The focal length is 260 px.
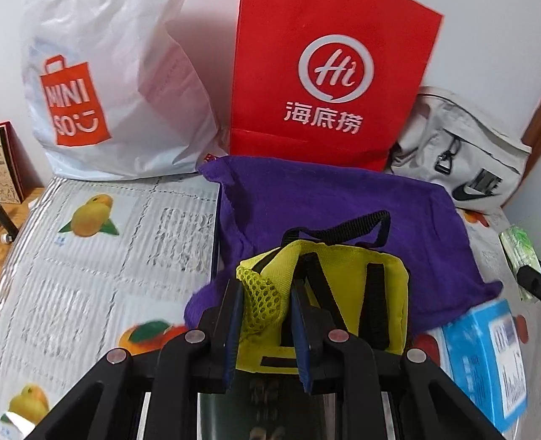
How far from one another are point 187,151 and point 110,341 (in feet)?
0.735

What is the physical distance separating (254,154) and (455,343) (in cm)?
34.7

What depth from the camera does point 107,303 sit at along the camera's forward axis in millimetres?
202

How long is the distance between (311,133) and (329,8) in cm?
16.1

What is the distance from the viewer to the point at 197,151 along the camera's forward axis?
12.00 inches

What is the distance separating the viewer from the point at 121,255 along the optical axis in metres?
0.236

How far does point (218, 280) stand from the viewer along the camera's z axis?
21.0 centimetres

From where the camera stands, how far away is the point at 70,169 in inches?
10.57

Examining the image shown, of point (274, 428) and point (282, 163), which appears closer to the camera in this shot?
point (274, 428)

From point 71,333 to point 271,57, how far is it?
347 mm

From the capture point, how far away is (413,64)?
0.230 meters

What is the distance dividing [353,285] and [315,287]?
25 millimetres

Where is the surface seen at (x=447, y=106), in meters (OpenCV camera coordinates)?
(0.260, -0.166, 0.287)

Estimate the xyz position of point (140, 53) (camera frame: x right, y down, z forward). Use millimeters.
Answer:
(-108, -139, 163)

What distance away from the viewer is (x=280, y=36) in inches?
8.75

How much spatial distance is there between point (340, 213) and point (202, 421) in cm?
27.0

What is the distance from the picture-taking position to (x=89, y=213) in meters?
0.257

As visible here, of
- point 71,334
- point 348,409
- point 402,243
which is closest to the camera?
point 348,409

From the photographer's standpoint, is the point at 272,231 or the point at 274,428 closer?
the point at 274,428

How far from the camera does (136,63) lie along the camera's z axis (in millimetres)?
166

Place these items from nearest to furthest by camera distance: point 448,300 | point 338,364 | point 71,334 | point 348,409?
point 348,409
point 338,364
point 71,334
point 448,300

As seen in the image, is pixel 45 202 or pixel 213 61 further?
pixel 213 61

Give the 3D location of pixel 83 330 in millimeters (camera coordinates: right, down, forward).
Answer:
(-173, 103, 179)
